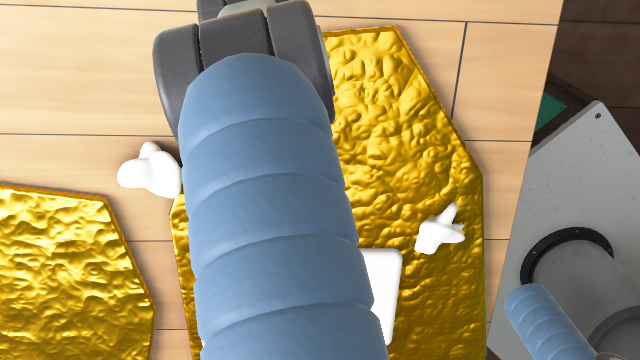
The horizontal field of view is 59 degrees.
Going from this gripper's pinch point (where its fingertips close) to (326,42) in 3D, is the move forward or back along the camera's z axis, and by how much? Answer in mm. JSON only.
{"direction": "forward", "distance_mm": 344}

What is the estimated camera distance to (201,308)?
4.7 cm

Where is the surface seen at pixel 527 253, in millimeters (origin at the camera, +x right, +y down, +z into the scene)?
(424, 150, 1150)

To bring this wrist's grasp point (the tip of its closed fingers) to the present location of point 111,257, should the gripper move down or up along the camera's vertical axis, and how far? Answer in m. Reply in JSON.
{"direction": "down", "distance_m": 0.059}

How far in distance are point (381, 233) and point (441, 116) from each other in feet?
0.469

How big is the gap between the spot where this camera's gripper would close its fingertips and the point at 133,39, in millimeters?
406

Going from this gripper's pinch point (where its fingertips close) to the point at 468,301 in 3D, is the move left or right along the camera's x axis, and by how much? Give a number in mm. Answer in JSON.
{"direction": "right", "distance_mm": 175}

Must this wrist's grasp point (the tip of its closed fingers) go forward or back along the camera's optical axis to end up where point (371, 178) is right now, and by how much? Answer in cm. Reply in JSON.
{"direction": "forward", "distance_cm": 40.9}

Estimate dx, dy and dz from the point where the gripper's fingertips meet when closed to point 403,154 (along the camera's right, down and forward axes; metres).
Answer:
(0.084, -0.049, 0.400)

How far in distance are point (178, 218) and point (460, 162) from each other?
0.298 m

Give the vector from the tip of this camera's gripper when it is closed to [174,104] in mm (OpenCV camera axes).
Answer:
(-16, -31, -116)

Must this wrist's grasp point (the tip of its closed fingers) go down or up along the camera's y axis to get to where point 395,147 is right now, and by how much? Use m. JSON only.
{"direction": "up", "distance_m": 0.056}

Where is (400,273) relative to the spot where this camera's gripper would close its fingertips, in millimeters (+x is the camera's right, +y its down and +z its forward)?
(87, 79, 442)

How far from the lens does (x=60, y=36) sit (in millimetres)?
504

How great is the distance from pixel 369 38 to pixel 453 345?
15.50 inches

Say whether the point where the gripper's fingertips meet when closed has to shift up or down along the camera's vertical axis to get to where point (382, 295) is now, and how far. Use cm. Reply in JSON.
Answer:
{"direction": "down", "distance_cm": 10.4}

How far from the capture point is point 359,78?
0.536m

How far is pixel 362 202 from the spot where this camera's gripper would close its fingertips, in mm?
422

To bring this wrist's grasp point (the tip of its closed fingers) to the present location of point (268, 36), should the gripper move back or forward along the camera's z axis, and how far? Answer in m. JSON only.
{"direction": "back", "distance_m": 0.115}

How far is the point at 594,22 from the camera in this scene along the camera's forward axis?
1283 millimetres
